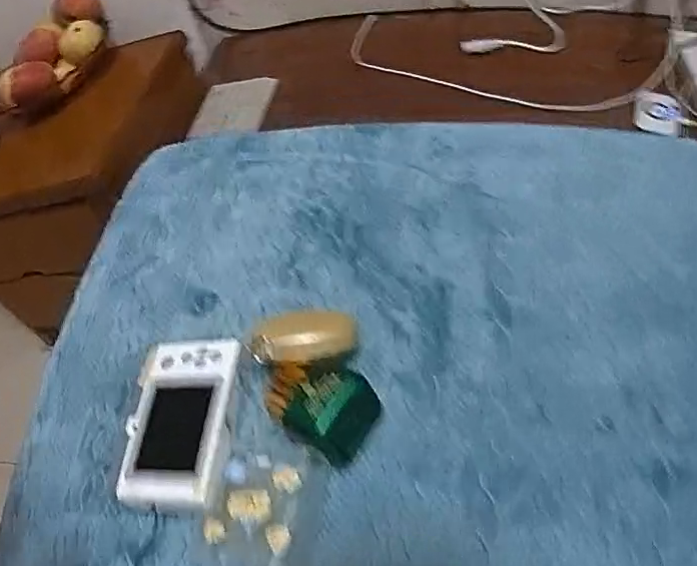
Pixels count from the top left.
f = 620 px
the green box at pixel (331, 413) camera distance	10.1 inches
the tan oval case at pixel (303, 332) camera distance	11.1 inches
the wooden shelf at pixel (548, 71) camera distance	35.1 inches
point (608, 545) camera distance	9.0 inches
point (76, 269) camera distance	40.1 inches
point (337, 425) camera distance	10.2 inches
